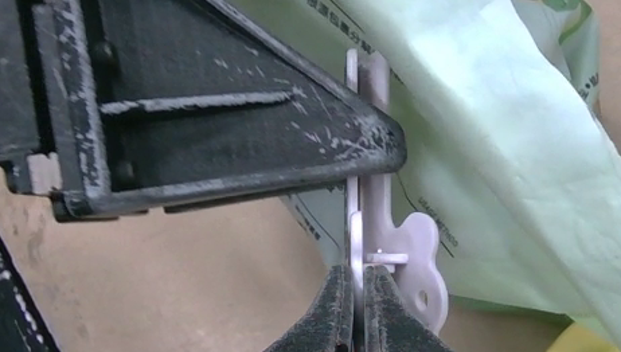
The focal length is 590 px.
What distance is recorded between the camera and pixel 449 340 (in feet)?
0.952

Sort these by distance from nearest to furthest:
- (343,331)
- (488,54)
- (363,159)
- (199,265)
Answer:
(343,331) → (488,54) → (363,159) → (199,265)

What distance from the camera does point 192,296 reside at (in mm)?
344

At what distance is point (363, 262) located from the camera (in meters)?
0.148

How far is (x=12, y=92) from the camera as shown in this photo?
0.468 feet

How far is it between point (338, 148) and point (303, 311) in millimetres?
185

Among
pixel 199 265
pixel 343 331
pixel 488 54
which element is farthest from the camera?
pixel 199 265

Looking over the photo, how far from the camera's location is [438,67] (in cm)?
12.8

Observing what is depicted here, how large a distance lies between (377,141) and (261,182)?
0.032m

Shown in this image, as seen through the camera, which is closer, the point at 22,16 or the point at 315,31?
the point at 22,16

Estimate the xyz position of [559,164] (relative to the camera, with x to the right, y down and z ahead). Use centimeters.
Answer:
(5.3, -0.2, 11.9)

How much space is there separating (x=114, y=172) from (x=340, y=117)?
2.27 inches

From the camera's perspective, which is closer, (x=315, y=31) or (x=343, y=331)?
(x=343, y=331)

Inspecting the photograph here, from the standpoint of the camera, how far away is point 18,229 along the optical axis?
1.311 feet

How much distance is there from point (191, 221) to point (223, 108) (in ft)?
0.713

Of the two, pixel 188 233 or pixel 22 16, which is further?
pixel 188 233

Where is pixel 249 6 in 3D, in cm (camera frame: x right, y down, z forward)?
(-1.7, -4.9, 17.6)

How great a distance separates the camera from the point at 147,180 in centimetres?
15.0

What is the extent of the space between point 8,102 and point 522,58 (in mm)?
117

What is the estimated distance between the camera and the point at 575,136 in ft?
0.390

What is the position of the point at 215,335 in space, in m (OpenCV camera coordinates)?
(-0.053, 0.090, 0.331)

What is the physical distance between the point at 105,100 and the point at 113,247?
0.245m

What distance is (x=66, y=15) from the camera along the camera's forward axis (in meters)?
0.140
